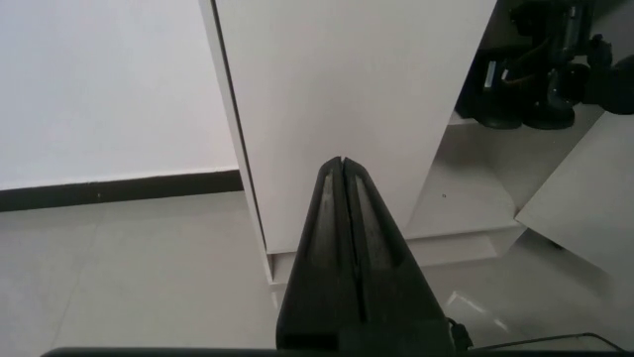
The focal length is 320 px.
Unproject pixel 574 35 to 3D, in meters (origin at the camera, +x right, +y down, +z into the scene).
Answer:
(0.239, -0.136, 0.293)

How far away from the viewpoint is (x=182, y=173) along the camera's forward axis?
657 millimetres

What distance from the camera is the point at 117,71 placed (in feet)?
1.643

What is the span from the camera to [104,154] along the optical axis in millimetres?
605

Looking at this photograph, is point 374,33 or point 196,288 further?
point 196,288

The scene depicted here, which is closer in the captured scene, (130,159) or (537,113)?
(537,113)

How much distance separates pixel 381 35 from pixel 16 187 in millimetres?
760

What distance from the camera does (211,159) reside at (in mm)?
643

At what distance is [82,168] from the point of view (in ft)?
2.040

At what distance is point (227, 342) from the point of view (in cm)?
54.1

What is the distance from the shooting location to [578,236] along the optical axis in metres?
0.480

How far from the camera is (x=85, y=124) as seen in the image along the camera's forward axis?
558mm

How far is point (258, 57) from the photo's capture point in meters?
0.258

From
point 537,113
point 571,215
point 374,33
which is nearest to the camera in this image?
point 374,33

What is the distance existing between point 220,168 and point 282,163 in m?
0.347

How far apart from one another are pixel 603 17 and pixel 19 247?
40.26 inches

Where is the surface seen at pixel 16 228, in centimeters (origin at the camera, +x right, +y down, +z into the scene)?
(-61.2, 9.4, 64.9)

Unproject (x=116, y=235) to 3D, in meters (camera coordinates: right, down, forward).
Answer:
(-0.404, 0.107, 0.647)

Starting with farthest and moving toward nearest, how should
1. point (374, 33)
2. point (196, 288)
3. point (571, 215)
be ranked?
point (196, 288) > point (571, 215) > point (374, 33)

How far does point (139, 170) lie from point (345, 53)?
53.6 centimetres

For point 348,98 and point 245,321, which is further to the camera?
point 245,321

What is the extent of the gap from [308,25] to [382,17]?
0.193ft

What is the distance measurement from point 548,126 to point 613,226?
0.207 meters
